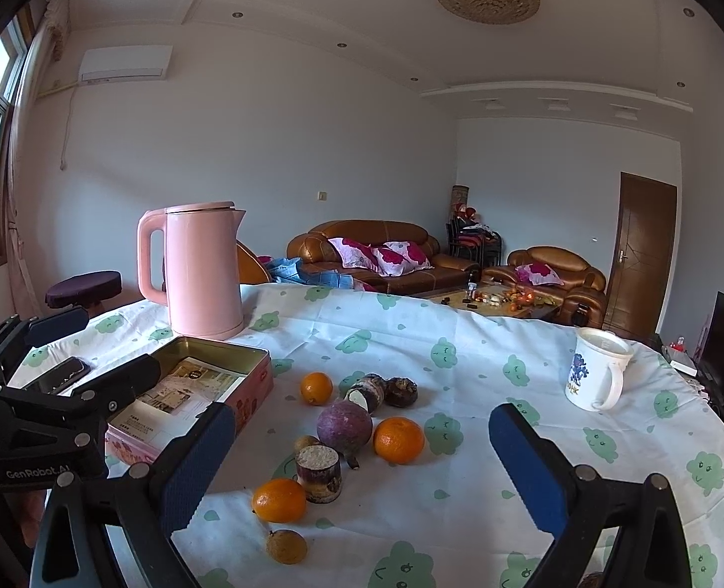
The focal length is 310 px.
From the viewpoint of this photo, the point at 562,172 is 3.35 m away.
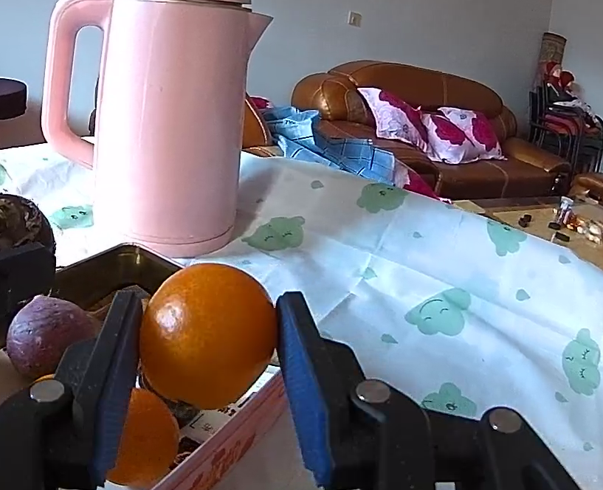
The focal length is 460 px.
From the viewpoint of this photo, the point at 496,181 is 2.60 m away.
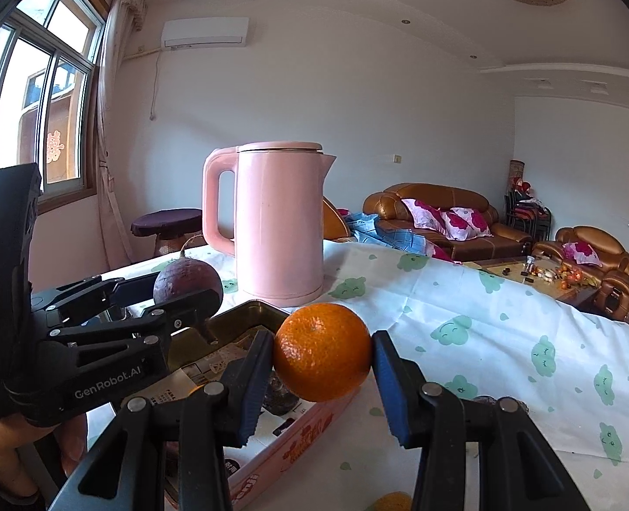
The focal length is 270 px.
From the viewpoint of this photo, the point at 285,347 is 0.11 m away.
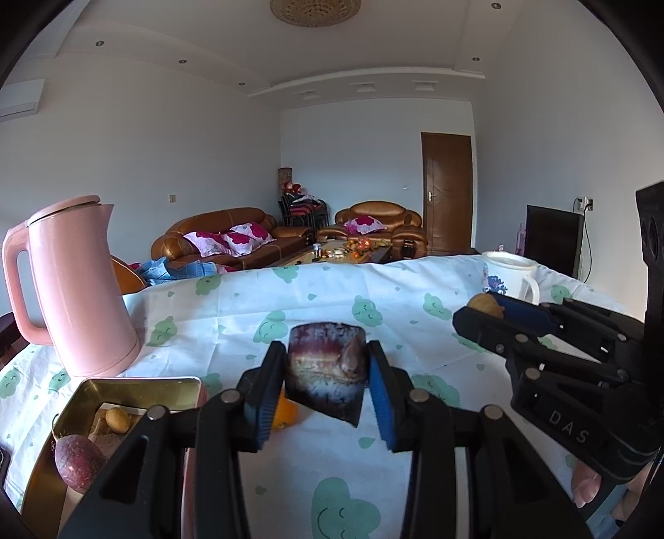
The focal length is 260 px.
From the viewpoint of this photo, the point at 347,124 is 3.85 m away.
